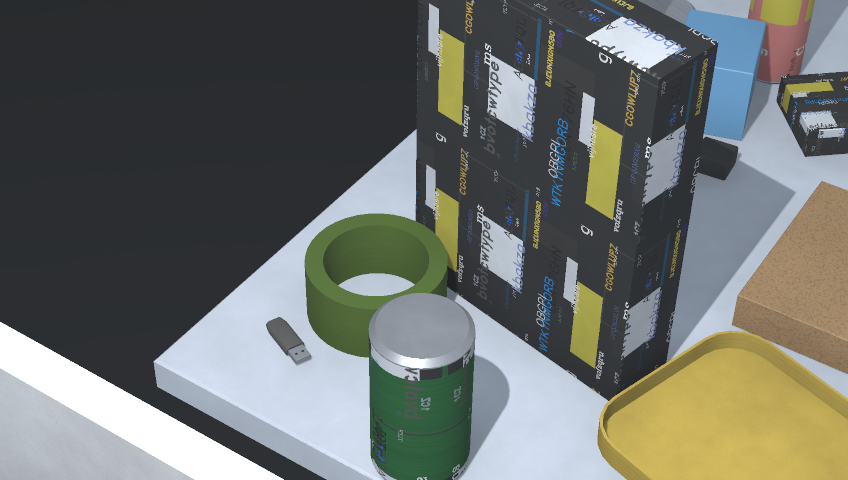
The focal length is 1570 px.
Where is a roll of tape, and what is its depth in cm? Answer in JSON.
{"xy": [363, 256], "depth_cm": 116.7}
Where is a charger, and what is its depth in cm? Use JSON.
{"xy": [717, 158], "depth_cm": 126.0}
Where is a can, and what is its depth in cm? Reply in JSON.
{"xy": [421, 387], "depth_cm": 95.4}
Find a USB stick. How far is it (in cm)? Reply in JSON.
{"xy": [288, 340], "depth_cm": 111.4}
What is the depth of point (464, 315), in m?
0.972
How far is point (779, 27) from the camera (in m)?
1.327
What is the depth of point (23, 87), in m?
2.469
